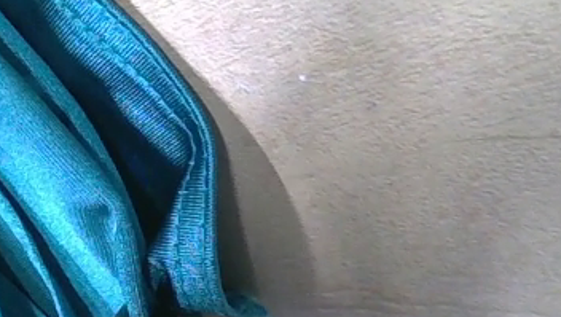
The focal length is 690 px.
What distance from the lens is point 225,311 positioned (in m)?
0.14

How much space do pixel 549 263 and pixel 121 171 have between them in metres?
0.08

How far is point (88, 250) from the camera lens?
0.441 ft

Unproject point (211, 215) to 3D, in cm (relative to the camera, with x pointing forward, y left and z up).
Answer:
(12.6, 1.3, -1.1)

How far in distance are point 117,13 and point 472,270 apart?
0.07 m

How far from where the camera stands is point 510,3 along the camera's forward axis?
3.90 inches

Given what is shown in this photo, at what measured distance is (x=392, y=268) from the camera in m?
0.12

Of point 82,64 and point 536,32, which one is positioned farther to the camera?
point 82,64

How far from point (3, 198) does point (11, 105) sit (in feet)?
0.07

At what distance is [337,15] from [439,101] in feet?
0.07

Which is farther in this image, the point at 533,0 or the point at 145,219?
the point at 145,219

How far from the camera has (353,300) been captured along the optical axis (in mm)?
131

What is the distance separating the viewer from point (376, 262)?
12.6 centimetres

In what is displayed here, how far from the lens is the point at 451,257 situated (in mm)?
120

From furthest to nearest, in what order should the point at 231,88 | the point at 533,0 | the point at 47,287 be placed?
the point at 47,287 > the point at 231,88 > the point at 533,0

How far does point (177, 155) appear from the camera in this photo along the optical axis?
0.13 metres

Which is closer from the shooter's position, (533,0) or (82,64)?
(533,0)

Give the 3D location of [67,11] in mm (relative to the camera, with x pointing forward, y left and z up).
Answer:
(122, 39, 27)

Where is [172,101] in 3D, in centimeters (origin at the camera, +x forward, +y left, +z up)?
(12.2, 2.0, 1.0)

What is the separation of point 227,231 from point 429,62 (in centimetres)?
5.2

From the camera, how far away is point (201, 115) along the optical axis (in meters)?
0.12

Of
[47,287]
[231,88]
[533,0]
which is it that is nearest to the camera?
[533,0]

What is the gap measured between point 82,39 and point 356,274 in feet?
0.22
